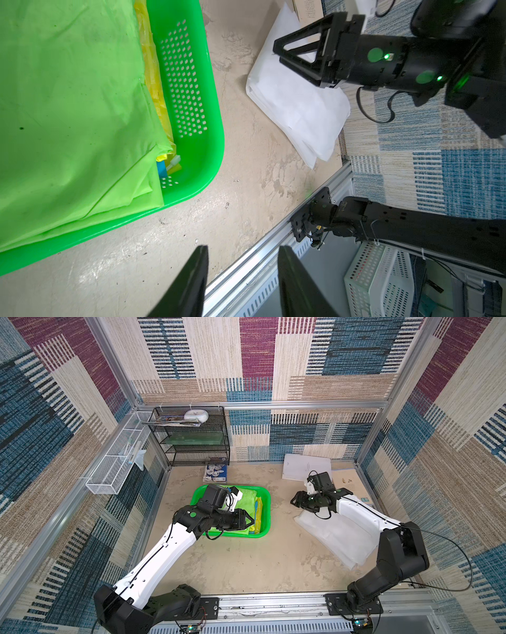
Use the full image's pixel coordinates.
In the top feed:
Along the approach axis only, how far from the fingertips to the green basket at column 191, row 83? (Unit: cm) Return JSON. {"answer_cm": 19.0}
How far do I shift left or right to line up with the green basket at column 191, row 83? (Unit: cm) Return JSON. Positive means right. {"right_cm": -7.5}
